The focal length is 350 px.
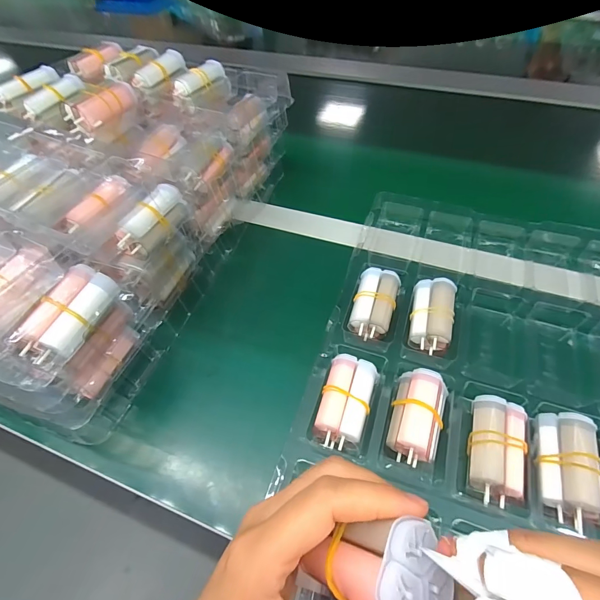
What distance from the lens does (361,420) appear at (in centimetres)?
26.0

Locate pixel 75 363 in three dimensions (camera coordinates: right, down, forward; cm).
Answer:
(-16.5, 4.7, 25.9)

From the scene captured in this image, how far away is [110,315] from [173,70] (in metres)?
0.293

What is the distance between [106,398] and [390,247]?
0.319 m

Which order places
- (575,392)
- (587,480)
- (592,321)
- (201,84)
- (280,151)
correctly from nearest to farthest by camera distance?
(587,480) → (575,392) → (592,321) → (201,84) → (280,151)

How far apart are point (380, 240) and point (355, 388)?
19.7 cm

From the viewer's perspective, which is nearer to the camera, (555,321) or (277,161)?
(555,321)

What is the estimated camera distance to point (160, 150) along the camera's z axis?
0.353 m

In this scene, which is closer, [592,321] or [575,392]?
[575,392]

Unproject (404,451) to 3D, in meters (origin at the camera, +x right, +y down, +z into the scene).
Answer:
(0.074, 0.107, 0.250)

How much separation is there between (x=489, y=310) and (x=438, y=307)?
0.066 metres

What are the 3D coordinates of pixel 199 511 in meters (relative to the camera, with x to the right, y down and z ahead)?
(-0.071, 0.150, 0.250)

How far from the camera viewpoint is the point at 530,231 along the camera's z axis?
0.366 metres

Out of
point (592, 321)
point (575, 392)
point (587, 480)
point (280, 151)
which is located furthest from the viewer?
point (280, 151)

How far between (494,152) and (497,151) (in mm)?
17

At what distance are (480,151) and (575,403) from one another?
56.19 inches

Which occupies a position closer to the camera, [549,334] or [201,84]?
[549,334]

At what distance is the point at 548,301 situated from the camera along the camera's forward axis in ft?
1.103

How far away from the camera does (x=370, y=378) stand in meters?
0.278

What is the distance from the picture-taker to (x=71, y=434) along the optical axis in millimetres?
279

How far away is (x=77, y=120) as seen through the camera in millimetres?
327

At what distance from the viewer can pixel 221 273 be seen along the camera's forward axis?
0.384 metres

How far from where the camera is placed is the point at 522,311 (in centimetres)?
33.2
